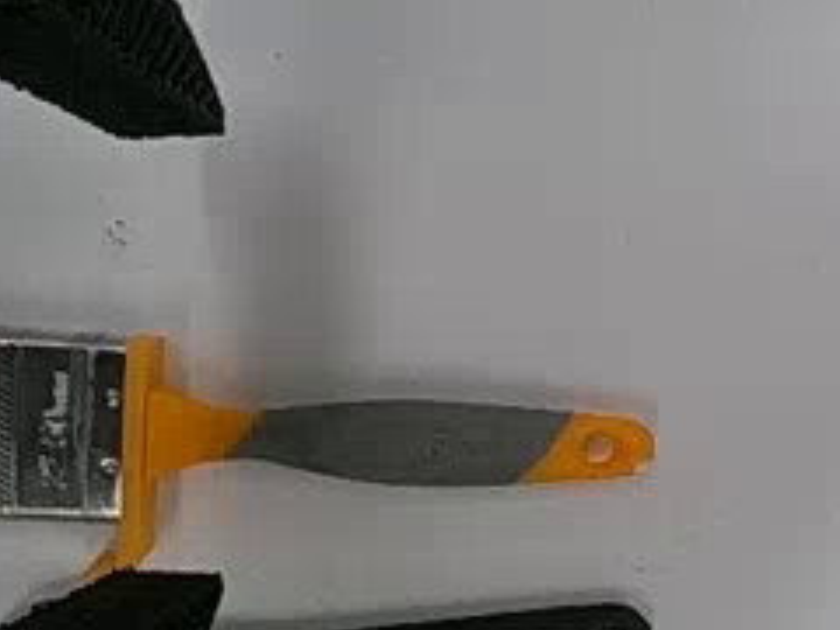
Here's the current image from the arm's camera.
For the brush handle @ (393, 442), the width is 2.2 cm.
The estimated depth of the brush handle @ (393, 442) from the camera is 20.5 cm.
